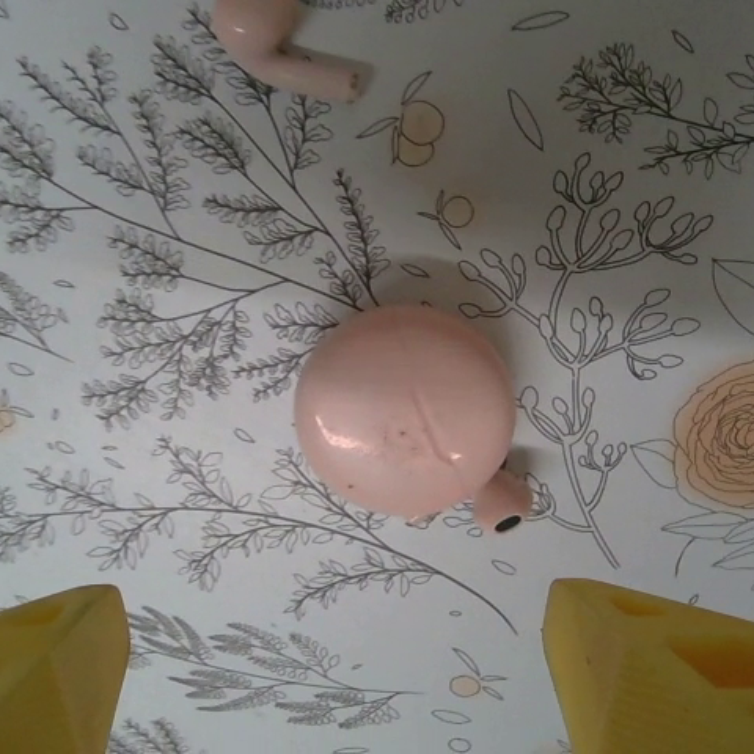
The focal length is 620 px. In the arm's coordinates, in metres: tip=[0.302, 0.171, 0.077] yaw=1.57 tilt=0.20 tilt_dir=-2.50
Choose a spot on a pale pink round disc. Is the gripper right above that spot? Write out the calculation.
Pale pink round disc: at (406, 409)
Going straight down, the gripper lands at: (356, 478)
Offset right in the picture ≈ 0.010 m
Offset up in the picture ≈ 0.017 m
Picture right, in the arm's axes = (cos(yaw), sin(yaw)) = (cos(1.57), sin(1.57)) = (0.001, 1.000)
Picture up, in the arm's axes = (-sin(yaw), cos(yaw)) = (-1.000, 0.001)
Move = offset right × picture right + offset up × picture up = 0.010 × (0.001, 1.000) + 0.017 × (-1.000, 0.001) = (-0.017, 0.010) m
Goal = tip + move = (0.302, 0.171) + (-0.017, 0.010) = (0.285, 0.181) m
Length of the move = √((-0.017)² + 0.010²) = 0.01972 m
Lined up (within 0.02 m)? 0.01972 < 0.02, so yes
